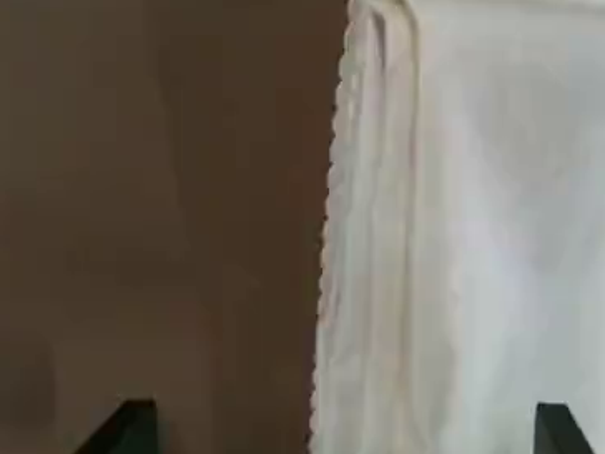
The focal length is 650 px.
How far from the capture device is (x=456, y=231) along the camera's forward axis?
165 millimetres

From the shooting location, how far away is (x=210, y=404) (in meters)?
0.17

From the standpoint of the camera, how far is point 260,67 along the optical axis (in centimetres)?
15.2

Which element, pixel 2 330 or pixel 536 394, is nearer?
pixel 2 330

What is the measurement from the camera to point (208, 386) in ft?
0.55

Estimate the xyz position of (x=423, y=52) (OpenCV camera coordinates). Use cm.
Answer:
(2.9, -4.2, 15.2)

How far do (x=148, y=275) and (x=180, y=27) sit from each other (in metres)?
0.06

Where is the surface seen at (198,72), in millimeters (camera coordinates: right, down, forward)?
(-23, -35, 147)

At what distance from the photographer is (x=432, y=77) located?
15.4 cm

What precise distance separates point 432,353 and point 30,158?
4.16 inches

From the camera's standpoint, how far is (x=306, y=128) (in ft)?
0.52

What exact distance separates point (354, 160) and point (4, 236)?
0.08 metres

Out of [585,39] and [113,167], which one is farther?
[585,39]

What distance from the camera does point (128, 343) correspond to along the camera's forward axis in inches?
6.21

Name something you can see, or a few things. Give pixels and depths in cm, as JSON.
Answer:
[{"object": "tablecloth", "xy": [383, 228], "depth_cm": 16.1}]

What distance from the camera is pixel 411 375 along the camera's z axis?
168 mm

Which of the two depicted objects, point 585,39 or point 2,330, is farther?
point 585,39

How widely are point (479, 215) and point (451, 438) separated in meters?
0.06
